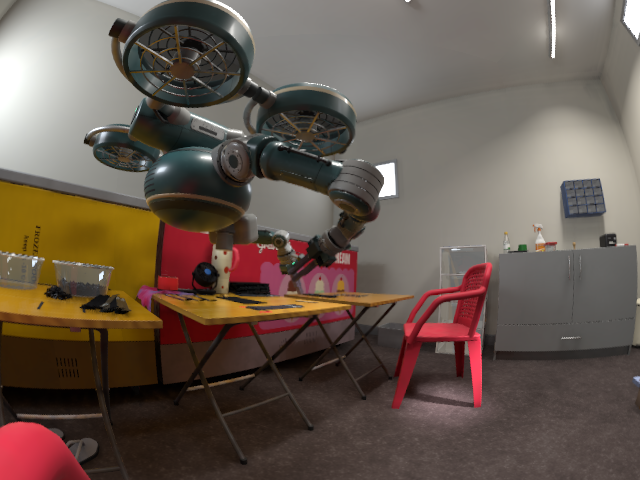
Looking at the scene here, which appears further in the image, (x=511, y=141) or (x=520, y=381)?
(x=511, y=141)

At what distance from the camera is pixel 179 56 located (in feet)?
0.983

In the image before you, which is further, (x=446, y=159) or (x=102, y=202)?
(x=446, y=159)

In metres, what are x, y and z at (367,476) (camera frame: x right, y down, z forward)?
(0.144, 0.717, 0.557)

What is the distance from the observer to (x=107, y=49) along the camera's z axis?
43.93 inches

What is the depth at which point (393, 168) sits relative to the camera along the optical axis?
9.151 ft

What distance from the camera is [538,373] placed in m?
1.085

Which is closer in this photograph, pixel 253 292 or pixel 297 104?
pixel 297 104

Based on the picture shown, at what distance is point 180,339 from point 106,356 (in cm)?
65.8

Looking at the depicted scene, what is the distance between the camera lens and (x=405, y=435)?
30.62 inches

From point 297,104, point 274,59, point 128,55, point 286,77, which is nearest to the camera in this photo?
point 128,55

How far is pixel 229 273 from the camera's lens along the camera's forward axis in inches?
45.63

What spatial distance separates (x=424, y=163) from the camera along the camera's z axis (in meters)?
2.564

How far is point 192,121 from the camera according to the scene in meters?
0.544

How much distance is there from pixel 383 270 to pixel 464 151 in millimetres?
1526

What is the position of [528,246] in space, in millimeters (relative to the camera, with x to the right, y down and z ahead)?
(1857, 58, 1820)

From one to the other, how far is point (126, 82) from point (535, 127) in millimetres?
3582

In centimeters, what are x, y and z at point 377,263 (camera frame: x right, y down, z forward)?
(62.1, 25.4, 277.9)

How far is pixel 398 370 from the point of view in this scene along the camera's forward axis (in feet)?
4.687

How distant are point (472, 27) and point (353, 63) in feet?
3.865

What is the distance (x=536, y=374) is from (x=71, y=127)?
131.44 inches

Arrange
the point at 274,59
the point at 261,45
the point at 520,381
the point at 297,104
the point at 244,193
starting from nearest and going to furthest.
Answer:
1. the point at 297,104
2. the point at 244,193
3. the point at 520,381
4. the point at 261,45
5. the point at 274,59

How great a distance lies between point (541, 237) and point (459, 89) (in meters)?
1.740
